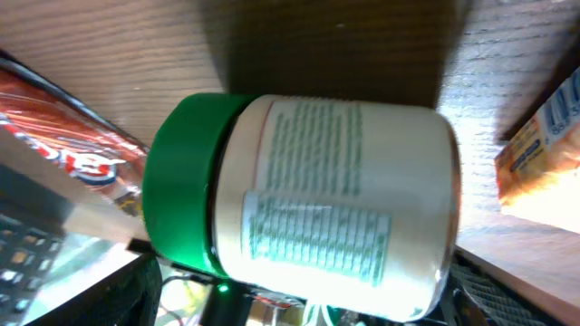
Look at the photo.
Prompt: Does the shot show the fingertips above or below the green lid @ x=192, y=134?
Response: Below

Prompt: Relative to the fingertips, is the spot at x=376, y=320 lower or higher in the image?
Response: Lower

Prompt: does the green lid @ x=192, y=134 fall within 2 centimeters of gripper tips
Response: Nope

